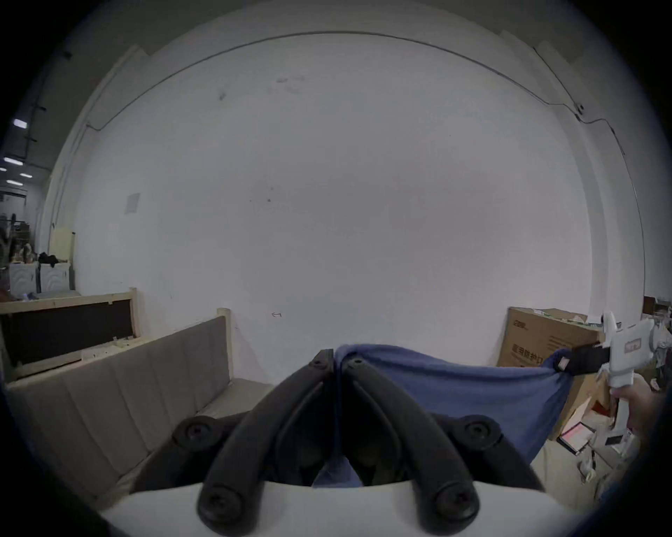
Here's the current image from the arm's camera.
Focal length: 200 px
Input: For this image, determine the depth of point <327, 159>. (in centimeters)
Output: It's roughly 88.5 centimeters from the lens.
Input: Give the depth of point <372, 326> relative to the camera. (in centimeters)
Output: About 87.8 centimeters from the camera.
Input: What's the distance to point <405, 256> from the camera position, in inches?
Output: Close to 34.3 inches.
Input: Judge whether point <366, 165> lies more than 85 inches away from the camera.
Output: No
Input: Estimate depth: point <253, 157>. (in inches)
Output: That's 35.6 inches.
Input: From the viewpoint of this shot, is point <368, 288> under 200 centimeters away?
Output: Yes
